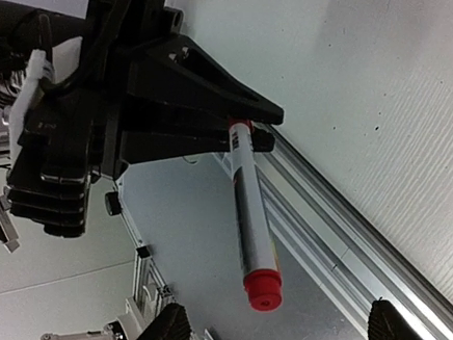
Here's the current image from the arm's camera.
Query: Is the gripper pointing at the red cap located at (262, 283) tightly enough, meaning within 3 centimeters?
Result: yes
